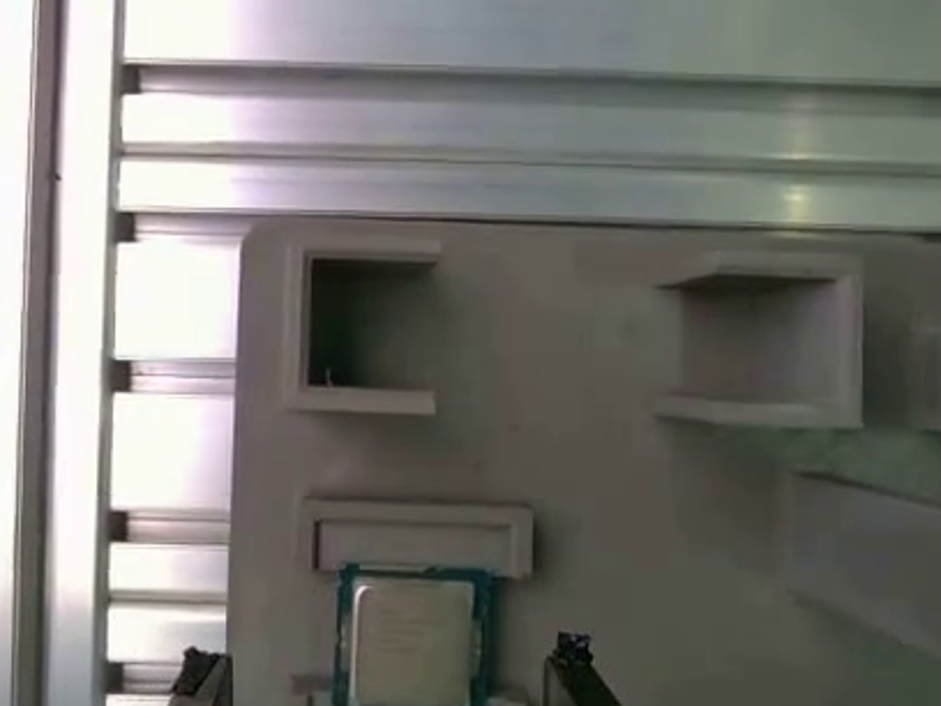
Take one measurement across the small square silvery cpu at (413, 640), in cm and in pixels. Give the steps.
True size ≈ 3.7 cm
Opposite edges: (340, 637), (490, 645)
Apparent size = sqrt((490 - 340)^2 + (645 - 637)^2) = 150 px
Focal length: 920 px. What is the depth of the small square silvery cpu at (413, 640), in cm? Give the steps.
Depth = focal length * true size / apparent size = 920 * 3.7 / 150 = 22.7 cm
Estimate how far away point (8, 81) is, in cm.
24.5
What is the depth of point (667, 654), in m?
0.23
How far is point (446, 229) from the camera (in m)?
0.24
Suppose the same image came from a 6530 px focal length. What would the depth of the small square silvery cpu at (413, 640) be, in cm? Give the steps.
Depth = focal length * true size / apparent size = 6530 * 3.7 / 150 = 161.1 cm
